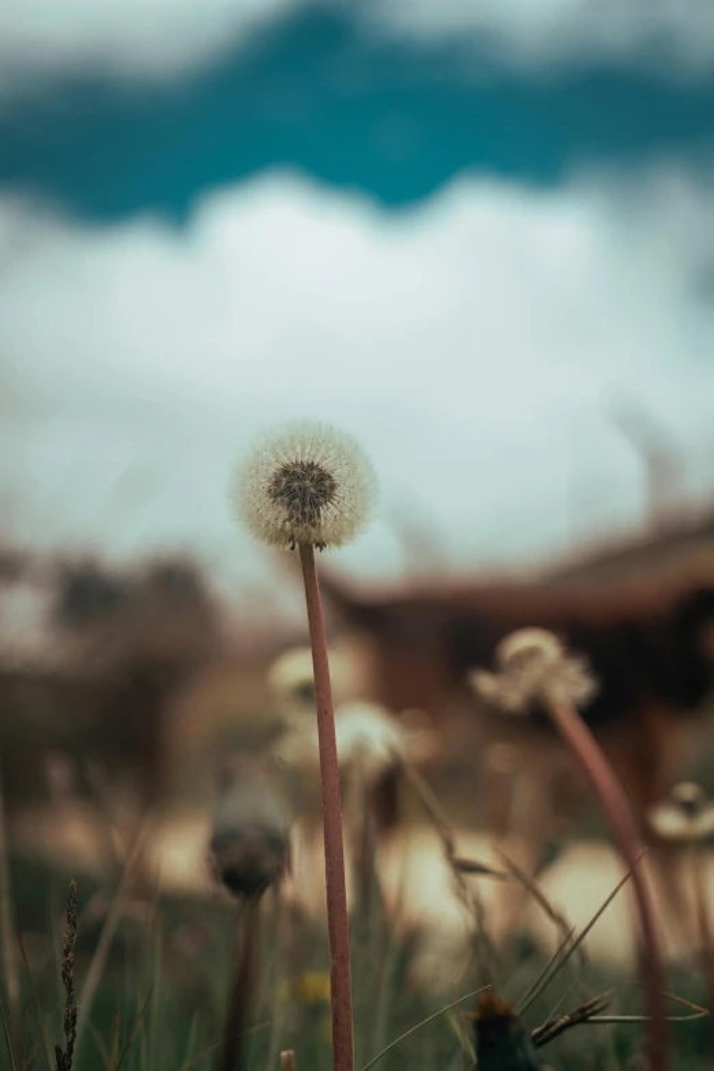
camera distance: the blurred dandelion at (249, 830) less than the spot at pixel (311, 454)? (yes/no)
yes
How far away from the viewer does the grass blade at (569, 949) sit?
Close to 52.0 cm.
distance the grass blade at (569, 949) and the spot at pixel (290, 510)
Around 18.1 cm.
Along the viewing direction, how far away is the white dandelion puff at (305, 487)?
About 48.0 cm from the camera.
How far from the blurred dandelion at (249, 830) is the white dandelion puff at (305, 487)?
I get 11.2 cm.
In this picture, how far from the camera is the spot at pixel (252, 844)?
Somewhere near 42.4 cm.
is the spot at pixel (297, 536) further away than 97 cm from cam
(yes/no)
no
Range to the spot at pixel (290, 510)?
The camera is 47.1 cm from the spot at pixel (290, 510).
